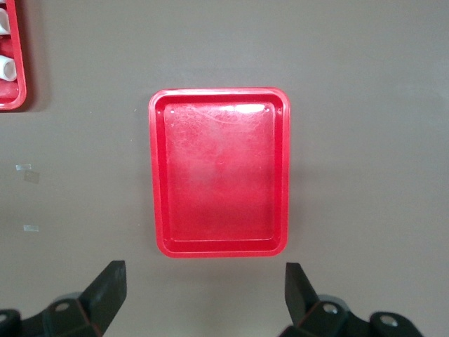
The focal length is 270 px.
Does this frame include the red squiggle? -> No.
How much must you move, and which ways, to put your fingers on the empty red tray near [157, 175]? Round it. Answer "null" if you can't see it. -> 0.12 meters left, 0.01 meters up, 0.36 meters forward.
